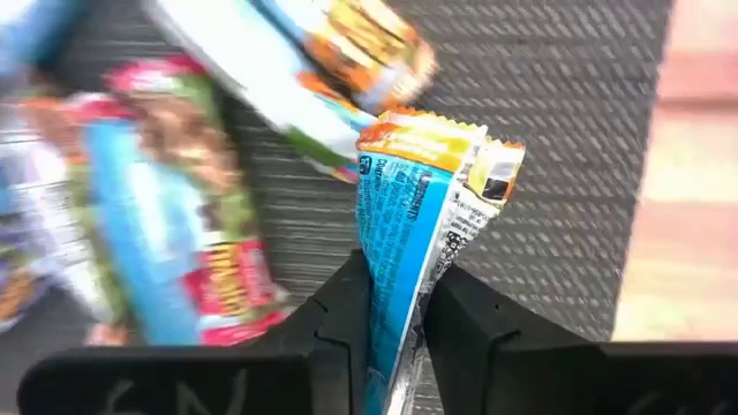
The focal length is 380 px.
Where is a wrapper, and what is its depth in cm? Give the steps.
Position in the image: (265, 73)
Edges: (242, 100), (292, 43)
Apparent span = sqrt((292 - 242)**2 + (100 - 43)**2) = 76 px
Actual span ~ 2.9 cm
Distance from the camera = focal length * actual span / apparent span = 380 * 2.9 / 76 = 14.5 cm
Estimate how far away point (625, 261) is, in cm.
16.2
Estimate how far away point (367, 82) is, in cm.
14.5
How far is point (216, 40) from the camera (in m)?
0.135
